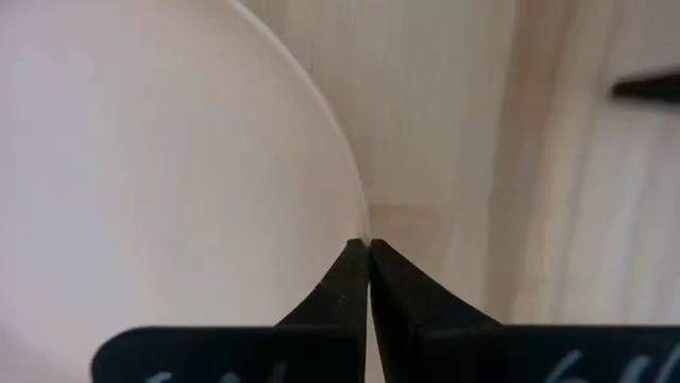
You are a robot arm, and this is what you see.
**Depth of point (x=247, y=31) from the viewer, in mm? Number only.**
155

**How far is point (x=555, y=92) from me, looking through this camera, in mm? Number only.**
173

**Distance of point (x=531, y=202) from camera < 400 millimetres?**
Yes

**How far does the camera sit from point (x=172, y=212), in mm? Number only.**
176

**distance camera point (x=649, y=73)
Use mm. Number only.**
174

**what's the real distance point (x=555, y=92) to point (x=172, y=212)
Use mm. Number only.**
205

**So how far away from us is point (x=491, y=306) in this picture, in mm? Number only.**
196

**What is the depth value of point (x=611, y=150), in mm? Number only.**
181

